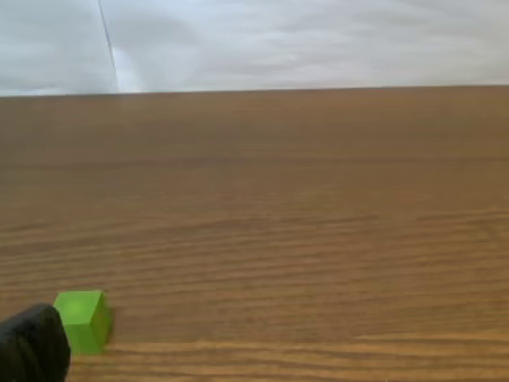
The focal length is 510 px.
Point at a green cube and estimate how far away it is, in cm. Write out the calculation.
Location: (83, 318)
Edges: (77, 291), (95, 354)
Apparent size = sqrt((95 - 77)^2 + (354 - 291)^2) = 66 px
Actual size: about 3.9 cm
Depth = focal length * actual size / apparent size = 510 * 3.9 / 66 = 30.1 cm
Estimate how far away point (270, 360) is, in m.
0.298
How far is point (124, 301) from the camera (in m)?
0.341
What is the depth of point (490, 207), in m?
0.424
